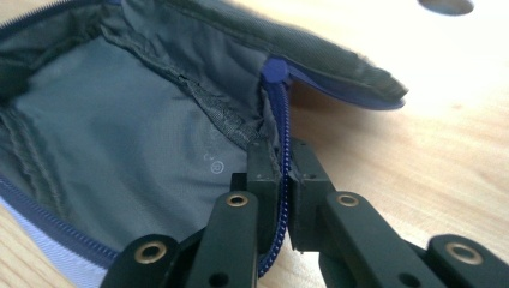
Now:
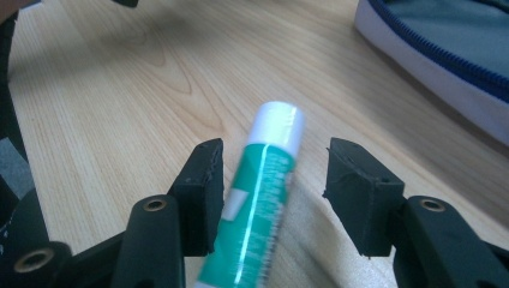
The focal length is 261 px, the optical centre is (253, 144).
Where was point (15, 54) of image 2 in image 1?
out of view
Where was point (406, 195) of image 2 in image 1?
on the gripper
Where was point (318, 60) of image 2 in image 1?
out of view
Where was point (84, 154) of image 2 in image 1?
out of view
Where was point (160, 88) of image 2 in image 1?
out of view
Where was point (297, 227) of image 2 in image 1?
out of view
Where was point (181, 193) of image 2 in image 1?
on the gripper
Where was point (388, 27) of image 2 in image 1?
out of view
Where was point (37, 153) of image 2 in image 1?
out of view
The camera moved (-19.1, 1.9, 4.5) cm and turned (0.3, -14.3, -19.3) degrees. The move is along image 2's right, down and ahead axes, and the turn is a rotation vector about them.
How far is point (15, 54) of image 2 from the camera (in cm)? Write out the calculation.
In image 1: out of view, so can't triangulate
Depth by eye ≈ 21.4 cm
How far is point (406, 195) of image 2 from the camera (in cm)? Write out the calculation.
In image 1: it moves with the camera, so can't triangulate
Depth by eye ≈ 11.8 cm
